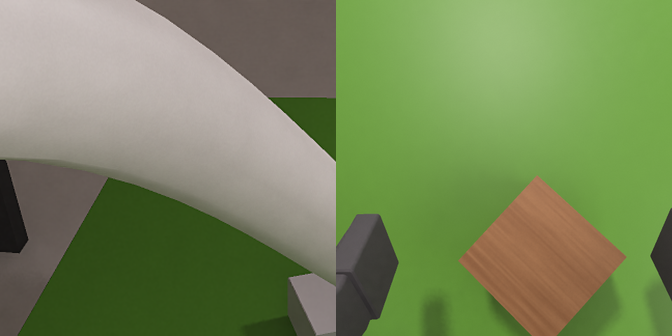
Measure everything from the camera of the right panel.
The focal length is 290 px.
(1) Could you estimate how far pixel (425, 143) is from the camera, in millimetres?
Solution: ~148 millimetres
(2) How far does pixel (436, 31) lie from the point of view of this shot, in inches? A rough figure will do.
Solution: ~6 inches
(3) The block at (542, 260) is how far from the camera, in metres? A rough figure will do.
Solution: ~0.10 metres
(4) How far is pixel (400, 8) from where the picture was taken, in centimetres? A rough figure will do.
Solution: ~16 centimetres
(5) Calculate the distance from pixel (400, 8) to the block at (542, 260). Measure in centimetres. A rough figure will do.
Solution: ~15 centimetres
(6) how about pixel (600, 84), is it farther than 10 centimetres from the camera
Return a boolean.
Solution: true
